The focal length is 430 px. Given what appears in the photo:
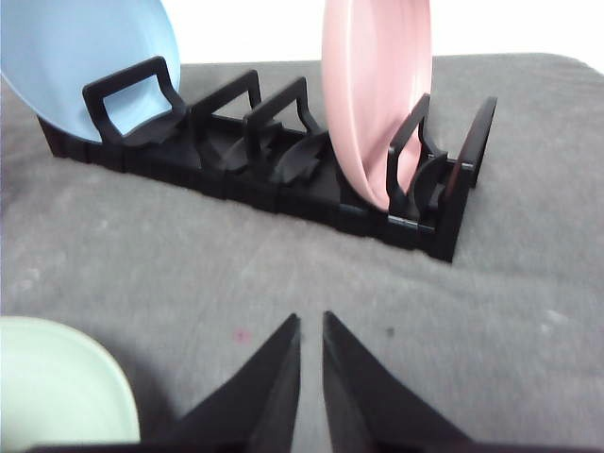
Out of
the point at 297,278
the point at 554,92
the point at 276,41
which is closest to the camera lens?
the point at 297,278

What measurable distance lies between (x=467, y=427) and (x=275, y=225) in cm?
19.6

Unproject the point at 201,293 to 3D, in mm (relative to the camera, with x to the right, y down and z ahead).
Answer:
(-72, 45, 283)

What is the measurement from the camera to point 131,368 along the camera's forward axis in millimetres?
238

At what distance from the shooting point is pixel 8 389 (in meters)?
0.220

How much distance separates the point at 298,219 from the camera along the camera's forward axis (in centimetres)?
34.8

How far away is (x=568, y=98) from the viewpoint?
53.9 cm

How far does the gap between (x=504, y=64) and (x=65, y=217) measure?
616mm

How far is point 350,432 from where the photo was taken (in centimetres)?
7.4

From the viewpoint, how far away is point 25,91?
35.8cm

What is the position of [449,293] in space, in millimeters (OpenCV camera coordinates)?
(91, 44, 280)

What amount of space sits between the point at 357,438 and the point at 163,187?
1.169 ft

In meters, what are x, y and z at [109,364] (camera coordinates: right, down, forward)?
(-0.099, 0.069, 0.213)

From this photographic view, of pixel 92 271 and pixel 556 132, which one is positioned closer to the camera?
pixel 92 271

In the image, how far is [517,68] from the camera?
629 mm

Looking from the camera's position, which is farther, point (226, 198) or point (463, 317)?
point (226, 198)

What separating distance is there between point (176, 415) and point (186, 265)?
11.4 cm

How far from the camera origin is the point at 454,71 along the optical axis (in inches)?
24.68

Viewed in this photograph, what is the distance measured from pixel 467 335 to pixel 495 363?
0.071ft

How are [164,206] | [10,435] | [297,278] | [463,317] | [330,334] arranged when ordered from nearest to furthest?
[330,334] < [10,435] < [463,317] < [297,278] < [164,206]

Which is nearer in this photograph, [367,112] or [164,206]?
[367,112]

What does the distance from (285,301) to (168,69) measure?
326mm

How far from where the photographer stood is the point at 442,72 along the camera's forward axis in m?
0.624
